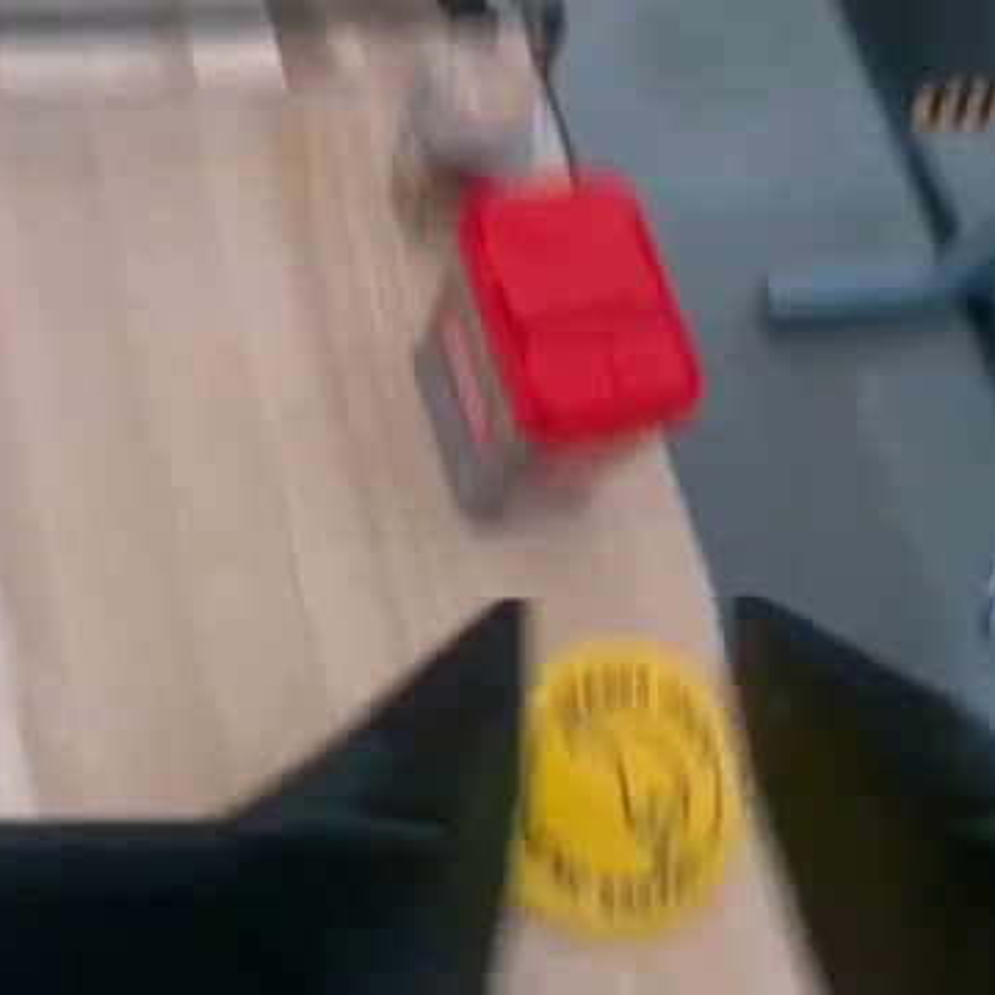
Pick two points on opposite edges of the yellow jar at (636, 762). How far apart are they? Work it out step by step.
Real size ≈ 4.9 cm
Endpoints: (619, 940), (649, 643)
Size in the image = √((649 - 619)² + (940 - 643)²) = 299 px
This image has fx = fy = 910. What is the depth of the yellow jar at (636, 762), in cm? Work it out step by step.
Depth = focal length × real size / size in the image = 910 × 4.9 / 299 = 14.9 cm
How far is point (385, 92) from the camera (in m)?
0.308
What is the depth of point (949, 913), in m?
0.062
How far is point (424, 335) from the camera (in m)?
0.266
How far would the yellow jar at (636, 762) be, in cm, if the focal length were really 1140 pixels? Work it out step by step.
Depth = focal length × real size / size in the image = 1140 × 4.9 / 299 = 18.7 cm
